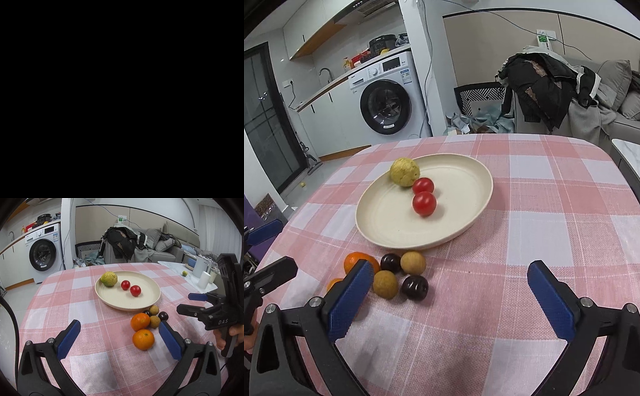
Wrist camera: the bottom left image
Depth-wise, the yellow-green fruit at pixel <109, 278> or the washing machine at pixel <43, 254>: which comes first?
the yellow-green fruit
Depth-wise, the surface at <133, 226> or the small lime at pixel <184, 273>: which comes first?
the small lime at pixel <184, 273>
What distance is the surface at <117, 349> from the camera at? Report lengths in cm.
18.3 centimetres
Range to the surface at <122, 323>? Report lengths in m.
0.243 metres
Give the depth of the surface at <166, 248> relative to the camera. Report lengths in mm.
1654 millimetres
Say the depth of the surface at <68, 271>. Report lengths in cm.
49.4 centimetres
